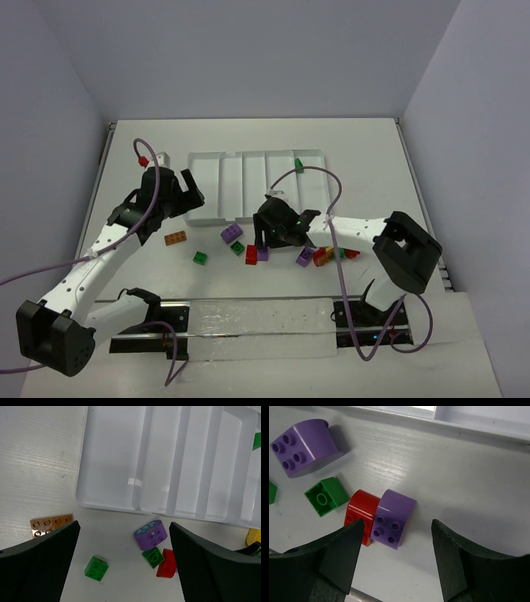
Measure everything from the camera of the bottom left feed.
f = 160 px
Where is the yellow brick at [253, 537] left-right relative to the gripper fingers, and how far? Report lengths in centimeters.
Around 33.7 cm to the right.
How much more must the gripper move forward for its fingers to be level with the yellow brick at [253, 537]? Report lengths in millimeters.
The yellow brick at [253, 537]: 127 mm.
